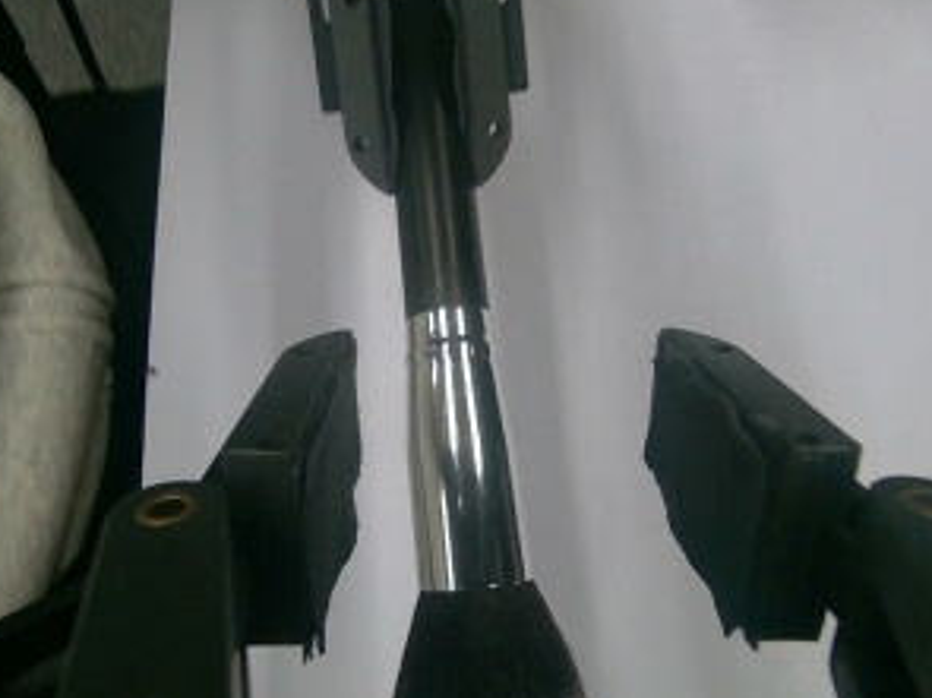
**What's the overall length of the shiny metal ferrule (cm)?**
4.8

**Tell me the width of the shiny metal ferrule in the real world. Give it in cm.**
1.6

